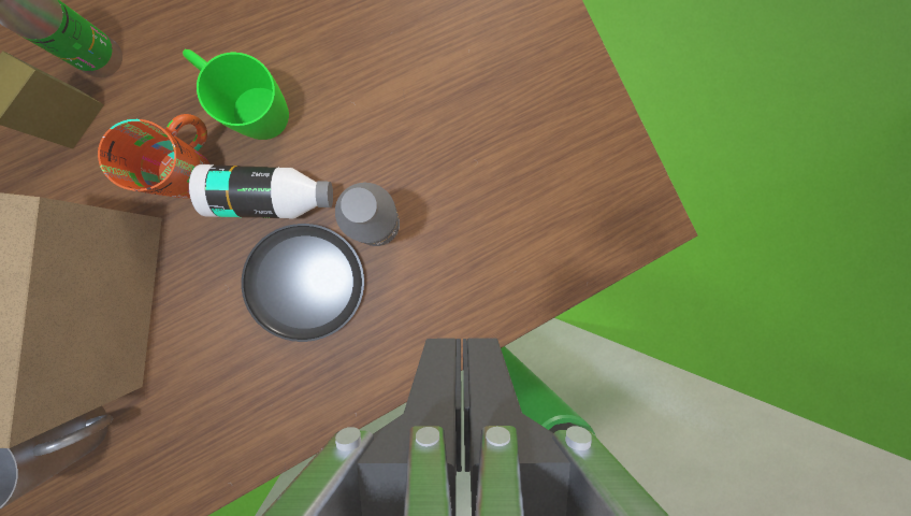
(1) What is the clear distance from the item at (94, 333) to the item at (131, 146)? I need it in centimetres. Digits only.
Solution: 2.4
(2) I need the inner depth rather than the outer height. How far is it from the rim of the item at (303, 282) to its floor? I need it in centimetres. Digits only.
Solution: 0.8
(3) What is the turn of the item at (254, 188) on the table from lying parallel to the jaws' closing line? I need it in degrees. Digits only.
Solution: 1
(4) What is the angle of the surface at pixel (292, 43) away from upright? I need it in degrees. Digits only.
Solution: 90
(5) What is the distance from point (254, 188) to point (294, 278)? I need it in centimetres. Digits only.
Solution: 11.5
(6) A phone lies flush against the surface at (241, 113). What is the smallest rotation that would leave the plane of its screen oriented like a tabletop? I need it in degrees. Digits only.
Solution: 0
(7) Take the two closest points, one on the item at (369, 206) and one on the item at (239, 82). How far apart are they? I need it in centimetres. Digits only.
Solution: 12.2
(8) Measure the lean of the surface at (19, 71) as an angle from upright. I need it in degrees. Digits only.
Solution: 90
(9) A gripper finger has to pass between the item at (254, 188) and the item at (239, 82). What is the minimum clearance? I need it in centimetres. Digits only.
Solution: 3.5
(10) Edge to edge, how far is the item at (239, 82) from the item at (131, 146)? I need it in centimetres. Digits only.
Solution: 1.5
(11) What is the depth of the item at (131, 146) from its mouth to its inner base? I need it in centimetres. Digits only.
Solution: 7.4
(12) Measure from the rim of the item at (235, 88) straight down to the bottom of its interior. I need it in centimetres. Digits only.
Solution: 6.2
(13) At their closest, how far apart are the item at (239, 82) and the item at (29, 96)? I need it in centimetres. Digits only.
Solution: 11.6
